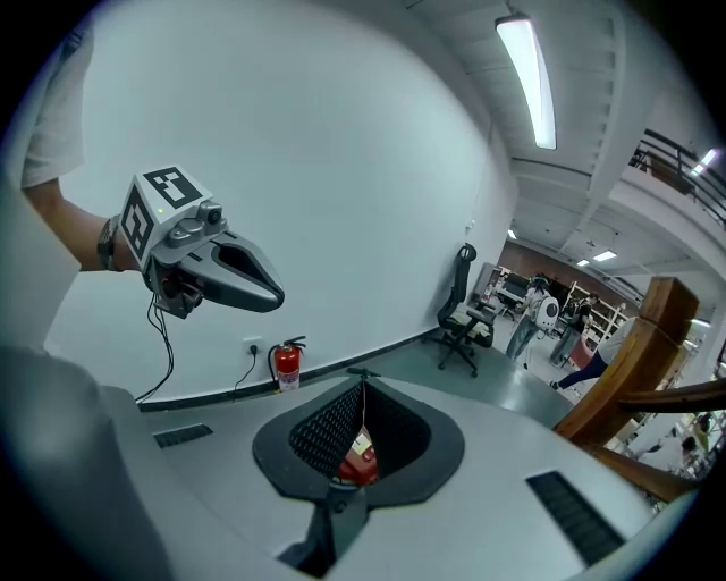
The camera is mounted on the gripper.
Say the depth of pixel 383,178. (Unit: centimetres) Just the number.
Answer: 77.8
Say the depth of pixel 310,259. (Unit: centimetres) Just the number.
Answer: 76.1
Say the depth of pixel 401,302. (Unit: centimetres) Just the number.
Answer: 132.4
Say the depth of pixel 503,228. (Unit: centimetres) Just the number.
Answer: 216.0
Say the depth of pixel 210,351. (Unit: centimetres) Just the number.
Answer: 63.4
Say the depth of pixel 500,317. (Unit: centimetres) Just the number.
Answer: 385.2
